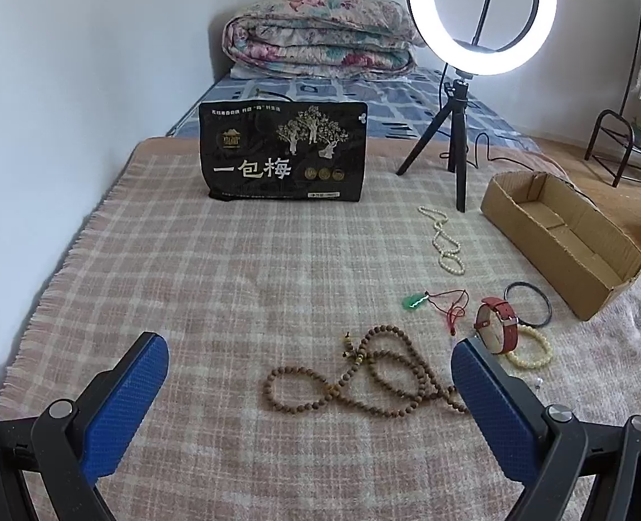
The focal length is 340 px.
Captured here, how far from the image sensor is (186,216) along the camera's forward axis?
46.0 cm

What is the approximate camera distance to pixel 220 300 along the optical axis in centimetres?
35.7

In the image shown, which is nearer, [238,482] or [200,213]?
[238,482]

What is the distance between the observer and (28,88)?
0.27 m

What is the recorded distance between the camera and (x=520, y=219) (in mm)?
411

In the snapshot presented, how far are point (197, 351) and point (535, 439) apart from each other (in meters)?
0.30

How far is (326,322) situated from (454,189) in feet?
1.20

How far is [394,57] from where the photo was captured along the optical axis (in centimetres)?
110.6

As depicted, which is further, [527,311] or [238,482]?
[527,311]

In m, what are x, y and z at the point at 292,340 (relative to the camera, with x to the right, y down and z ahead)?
(-0.027, 0.078, 0.328)

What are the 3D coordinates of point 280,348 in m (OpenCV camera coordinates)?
(-0.037, 0.084, 0.319)

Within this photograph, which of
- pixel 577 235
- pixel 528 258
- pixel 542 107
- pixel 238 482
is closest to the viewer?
pixel 238 482

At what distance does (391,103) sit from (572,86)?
5.206 ft

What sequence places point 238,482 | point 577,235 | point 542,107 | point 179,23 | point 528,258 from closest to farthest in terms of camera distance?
point 238,482, point 528,258, point 577,235, point 179,23, point 542,107

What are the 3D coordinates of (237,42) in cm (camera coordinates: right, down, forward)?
(-28.4, -75.8, 99.6)

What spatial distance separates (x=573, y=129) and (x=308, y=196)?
2239mm

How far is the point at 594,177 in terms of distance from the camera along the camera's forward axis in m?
1.44

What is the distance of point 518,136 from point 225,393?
0.99m

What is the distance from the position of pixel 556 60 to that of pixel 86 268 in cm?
233.1

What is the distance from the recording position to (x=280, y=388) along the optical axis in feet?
0.95

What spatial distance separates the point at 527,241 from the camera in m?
0.41

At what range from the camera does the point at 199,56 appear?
2.975ft

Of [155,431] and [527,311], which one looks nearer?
[155,431]
